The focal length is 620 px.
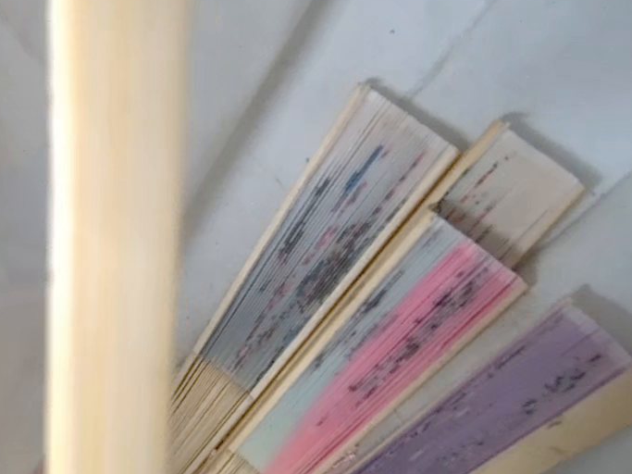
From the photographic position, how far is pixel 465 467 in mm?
219

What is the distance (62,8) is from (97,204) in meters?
0.014

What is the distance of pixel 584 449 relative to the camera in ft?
0.684

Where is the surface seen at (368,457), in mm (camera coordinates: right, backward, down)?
(18, -236, 75)

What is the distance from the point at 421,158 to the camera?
232 mm

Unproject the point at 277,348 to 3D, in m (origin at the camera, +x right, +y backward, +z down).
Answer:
(-0.015, -0.245, 0.040)

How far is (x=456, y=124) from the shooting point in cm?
23.3

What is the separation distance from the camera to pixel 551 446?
210 mm

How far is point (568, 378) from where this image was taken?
0.215 meters

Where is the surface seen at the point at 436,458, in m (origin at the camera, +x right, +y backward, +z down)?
(0.038, -0.225, 0.070)

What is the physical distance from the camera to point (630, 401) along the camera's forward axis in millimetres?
208

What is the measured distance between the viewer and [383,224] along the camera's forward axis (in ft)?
0.767

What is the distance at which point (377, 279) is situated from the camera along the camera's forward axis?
23.3cm
